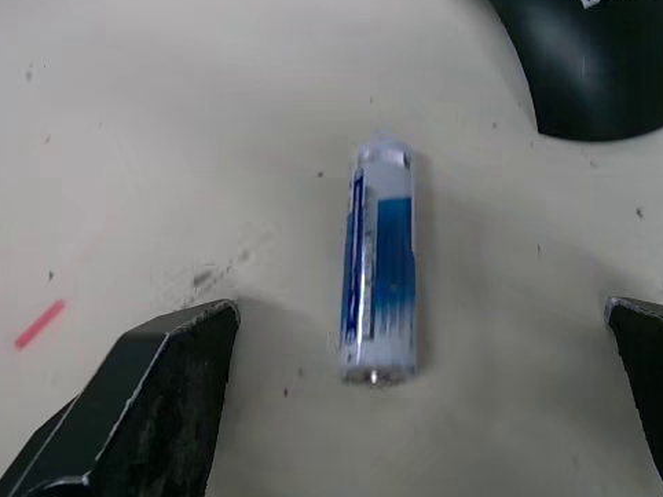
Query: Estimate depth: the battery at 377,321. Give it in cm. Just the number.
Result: 9.6
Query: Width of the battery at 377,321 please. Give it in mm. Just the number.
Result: 13
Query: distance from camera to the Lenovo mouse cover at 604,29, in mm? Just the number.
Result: 116
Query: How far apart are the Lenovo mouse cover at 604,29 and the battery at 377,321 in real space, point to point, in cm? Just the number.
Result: 8.1
